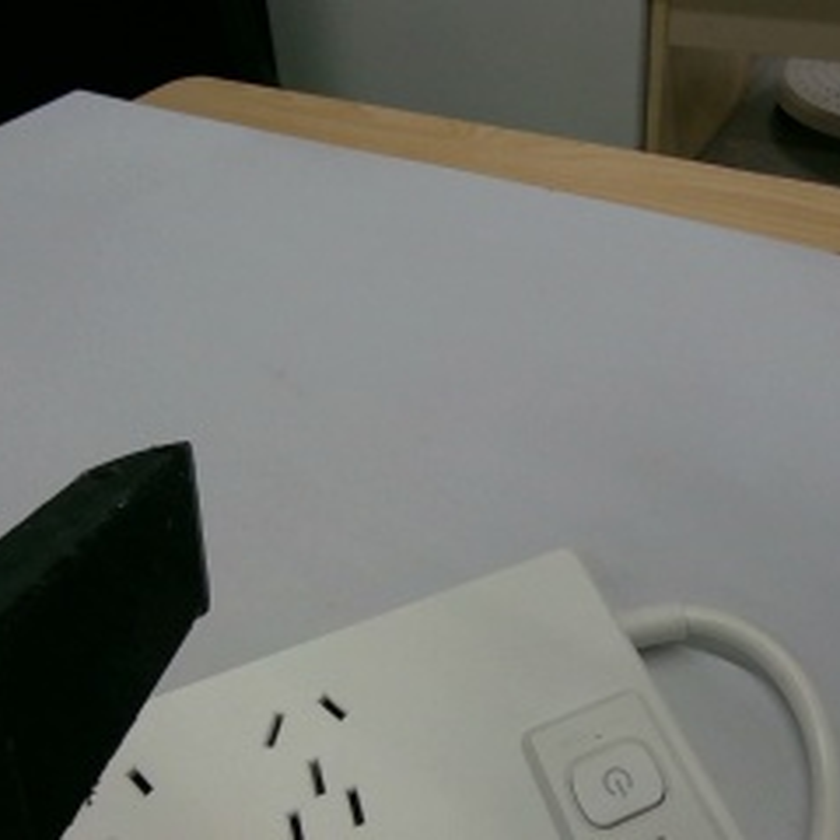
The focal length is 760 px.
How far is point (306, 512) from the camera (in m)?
0.25
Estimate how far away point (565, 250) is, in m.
0.35
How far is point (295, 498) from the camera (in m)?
0.25
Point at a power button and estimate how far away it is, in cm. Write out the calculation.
Pixel: (610, 782)
Endpoints: (577, 803), (655, 764)
Size in pixels = √((655 − 577)² + (803 − 764)²) = 87 px
Real size ≈ 1.8 cm
Depth = focal length × real size / size in pixels = 760 × 1.8 / 87 = 15.7 cm
